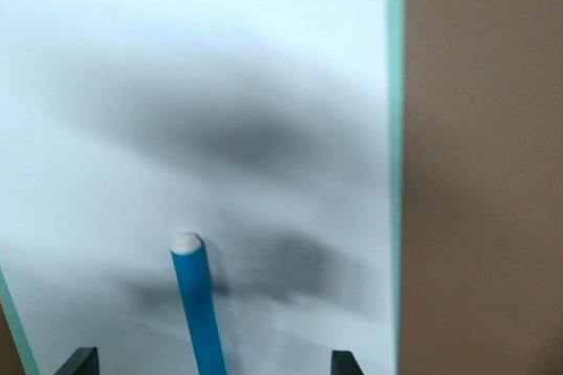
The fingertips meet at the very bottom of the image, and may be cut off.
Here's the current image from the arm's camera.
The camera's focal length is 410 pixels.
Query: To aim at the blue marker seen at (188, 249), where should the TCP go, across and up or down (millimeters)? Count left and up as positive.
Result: [+17, +38]
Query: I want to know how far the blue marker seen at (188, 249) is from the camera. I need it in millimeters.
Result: 201
